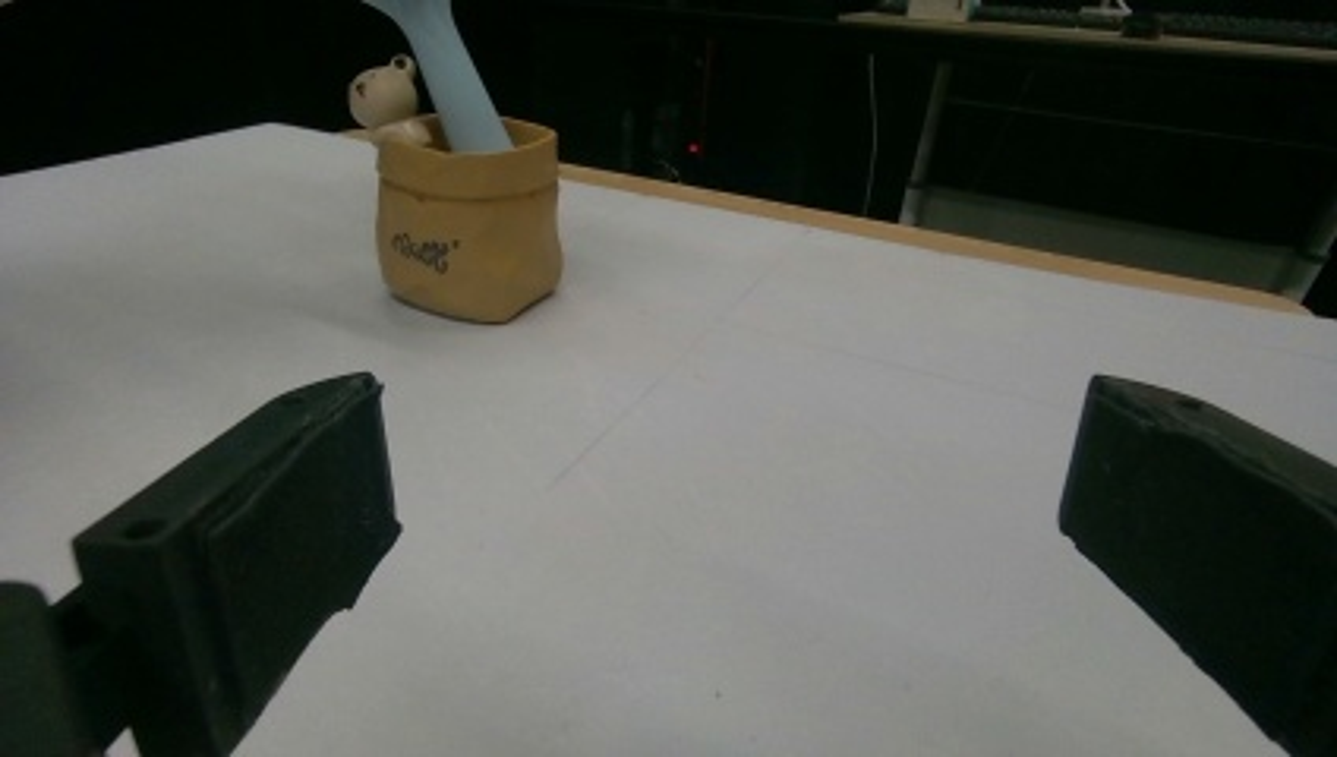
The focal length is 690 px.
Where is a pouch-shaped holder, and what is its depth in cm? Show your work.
Position in the image: (465, 206)
Opposite edges: (379, 219), (553, 219)
Apparent size = 553 - 379 = 174 px
Actual size ≈ 7.5 cm
Depth = focal length · actual size / apparent size = 690 · 7.5 / 174 = 29.7 cm
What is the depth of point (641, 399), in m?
0.262
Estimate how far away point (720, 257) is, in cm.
38.8
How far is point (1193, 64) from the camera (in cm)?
87.5
